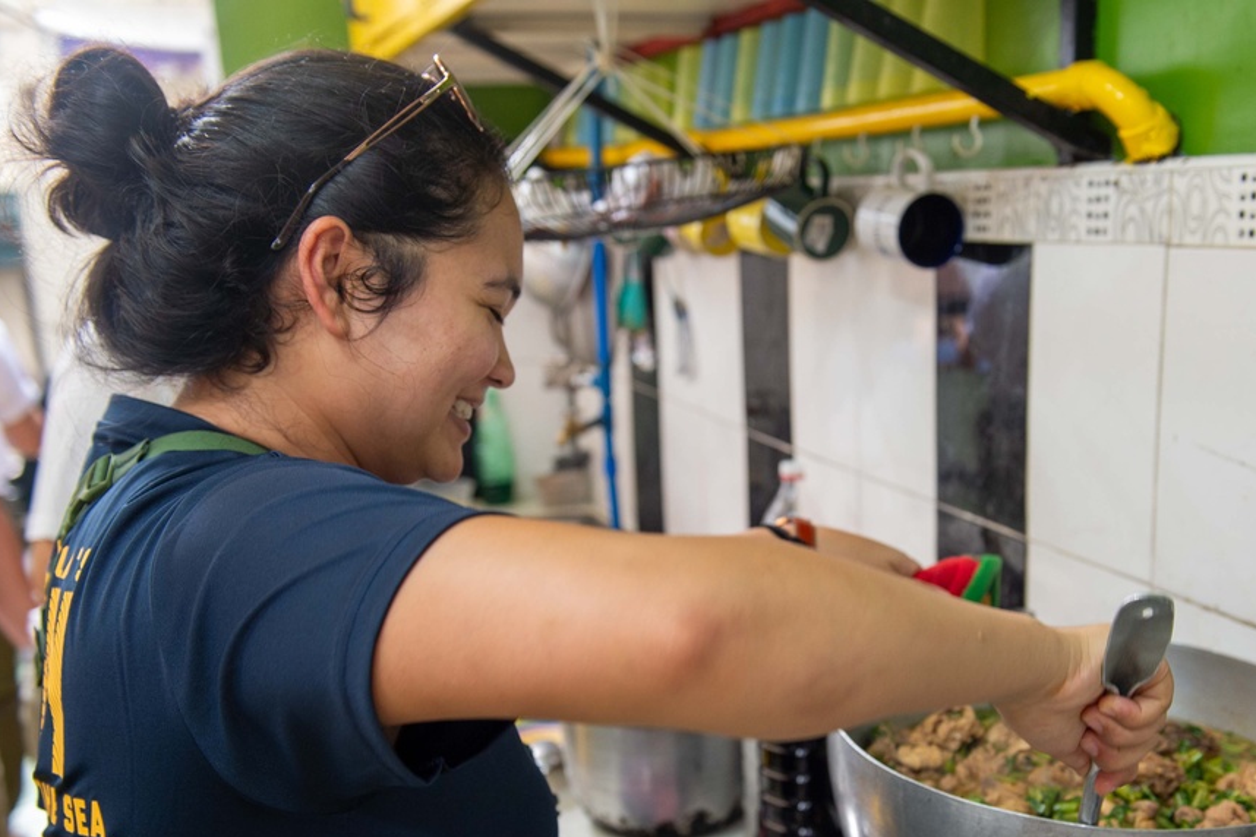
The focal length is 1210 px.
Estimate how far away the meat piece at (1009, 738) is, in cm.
110.5
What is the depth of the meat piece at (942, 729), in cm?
111.3
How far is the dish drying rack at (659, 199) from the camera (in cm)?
157.4
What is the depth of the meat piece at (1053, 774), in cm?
104.5
